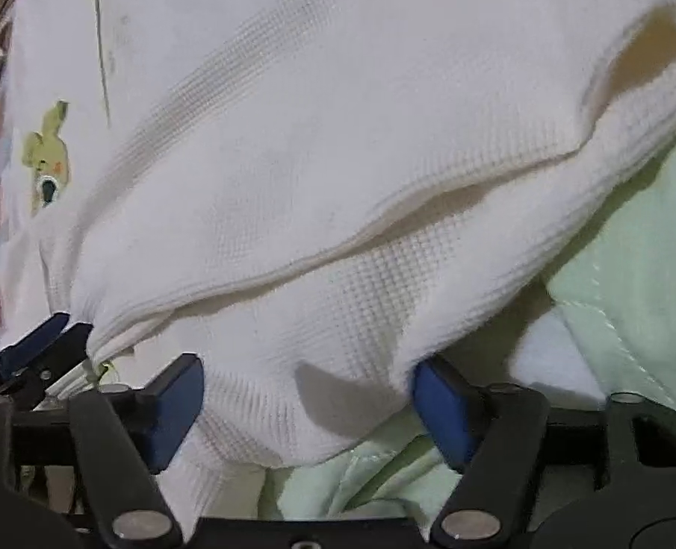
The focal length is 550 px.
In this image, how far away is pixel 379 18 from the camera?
0.564 feet

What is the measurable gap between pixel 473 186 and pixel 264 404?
0.100 meters

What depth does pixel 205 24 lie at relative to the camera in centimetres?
26.8

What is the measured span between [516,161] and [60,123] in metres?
0.429

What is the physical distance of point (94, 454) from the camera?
7.2 centimetres

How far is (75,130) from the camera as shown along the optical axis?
39.9cm

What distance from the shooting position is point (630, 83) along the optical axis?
10.3cm

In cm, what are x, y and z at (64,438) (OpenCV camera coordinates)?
(-4.5, 2.8, 8.2)

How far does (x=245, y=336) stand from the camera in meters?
0.185

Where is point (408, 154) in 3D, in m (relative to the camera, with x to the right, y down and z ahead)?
(0.018, -0.031, 0.139)

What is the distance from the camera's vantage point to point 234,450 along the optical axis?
0.648ft

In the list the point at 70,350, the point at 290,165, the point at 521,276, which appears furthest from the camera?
the point at 70,350

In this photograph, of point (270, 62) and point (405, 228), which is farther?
point (270, 62)

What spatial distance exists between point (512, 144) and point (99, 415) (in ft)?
0.329

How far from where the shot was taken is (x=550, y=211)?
0.114 metres

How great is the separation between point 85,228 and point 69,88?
200 mm

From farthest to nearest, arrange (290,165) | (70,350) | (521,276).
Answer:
(70,350) → (290,165) → (521,276)

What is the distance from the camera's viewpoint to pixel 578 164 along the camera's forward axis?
0.366ft

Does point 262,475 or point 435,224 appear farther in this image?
point 262,475

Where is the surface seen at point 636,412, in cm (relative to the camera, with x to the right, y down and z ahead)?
(5.2, 2.4, 8.4)

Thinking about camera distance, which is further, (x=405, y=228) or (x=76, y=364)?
(x=76, y=364)

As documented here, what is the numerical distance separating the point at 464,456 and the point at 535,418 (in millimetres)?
15

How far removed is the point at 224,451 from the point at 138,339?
0.071 meters
